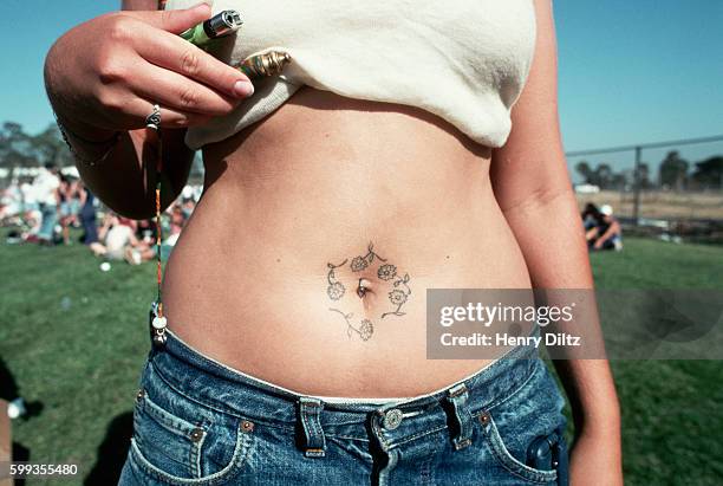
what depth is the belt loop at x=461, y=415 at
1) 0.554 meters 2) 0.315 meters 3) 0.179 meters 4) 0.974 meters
1)
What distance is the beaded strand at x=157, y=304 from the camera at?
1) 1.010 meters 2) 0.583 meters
2)
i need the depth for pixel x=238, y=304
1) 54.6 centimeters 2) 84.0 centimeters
1)
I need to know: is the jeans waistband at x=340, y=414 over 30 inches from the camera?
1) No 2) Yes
1)
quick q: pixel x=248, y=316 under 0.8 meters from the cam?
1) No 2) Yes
2)
